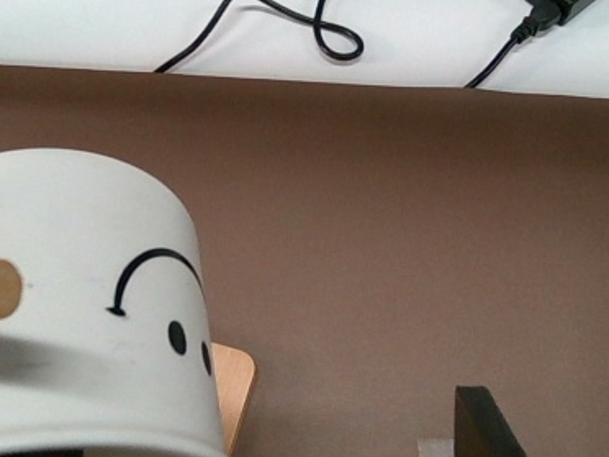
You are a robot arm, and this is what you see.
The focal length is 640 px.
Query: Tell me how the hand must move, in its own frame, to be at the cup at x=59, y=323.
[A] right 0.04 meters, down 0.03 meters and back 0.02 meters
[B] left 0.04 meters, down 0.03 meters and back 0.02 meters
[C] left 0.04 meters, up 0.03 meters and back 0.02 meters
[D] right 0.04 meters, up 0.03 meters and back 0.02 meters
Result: [C] left 0.04 meters, up 0.03 meters and back 0.02 meters
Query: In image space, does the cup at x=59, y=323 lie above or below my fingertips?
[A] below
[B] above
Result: [B] above
